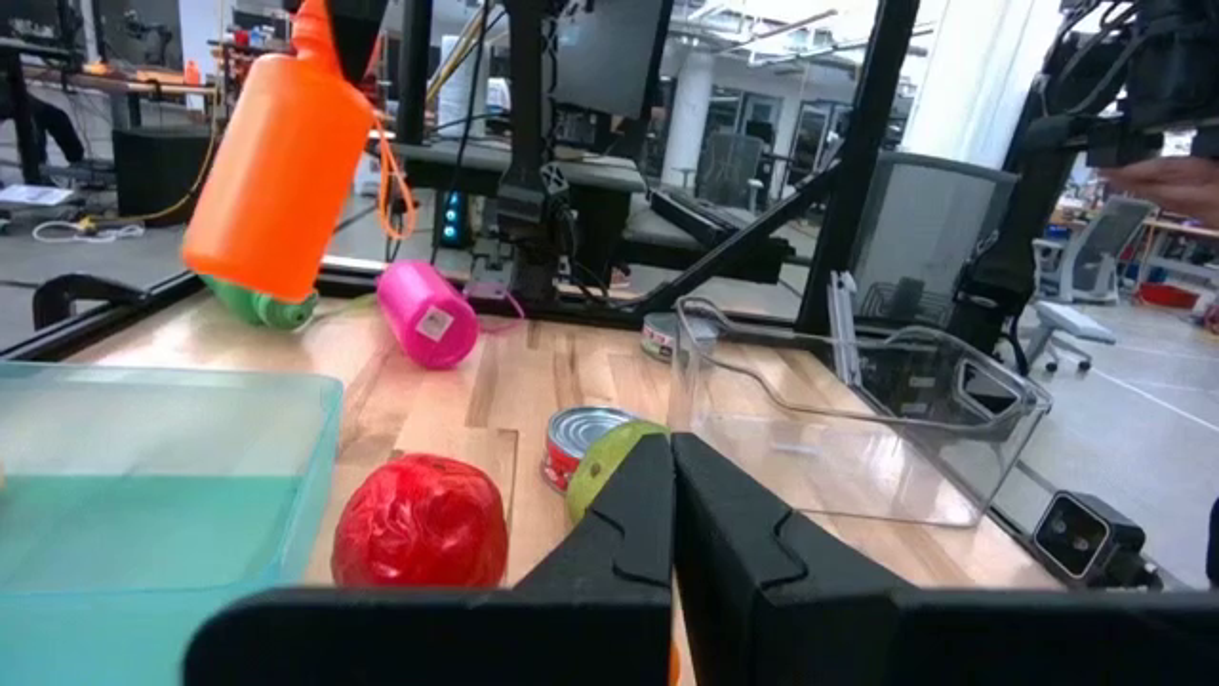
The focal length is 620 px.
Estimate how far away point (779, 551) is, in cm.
6.5
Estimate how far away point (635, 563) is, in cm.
6.2
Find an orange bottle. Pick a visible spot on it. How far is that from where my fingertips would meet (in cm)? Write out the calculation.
Where the fingertips would meet: at (672, 458), depth ≈ 11.0 cm
Orange bottle: at (269, 210), depth ≈ 35.4 cm
Forward = object depth - fingertip depth = 35.4 - 11.0 = 24.4 cm
Right of the fingertips ≈ -21.0 cm
Down from the fingertips ≈ -10.0 cm
Total distance = sqrt(forward^2 + right^2 + down^2) = sqrt(24.4^2 + (-21.0)^2 + (-10.0)^2) = 33.7 cm
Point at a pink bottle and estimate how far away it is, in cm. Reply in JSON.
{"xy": [429, 313], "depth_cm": 54.6}
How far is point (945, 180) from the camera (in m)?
1.97
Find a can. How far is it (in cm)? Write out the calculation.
Location: (581, 425)
Edges: (542, 470), (603, 407)
Size in pixels = sqrt((603 - 542)^2 + (470 - 407)^2) = 88 px
Actual size ≈ 6.6 cm
Depth = focal length * actual size / size in pixels = 620 * 6.6 / 88 = 46.5 cm
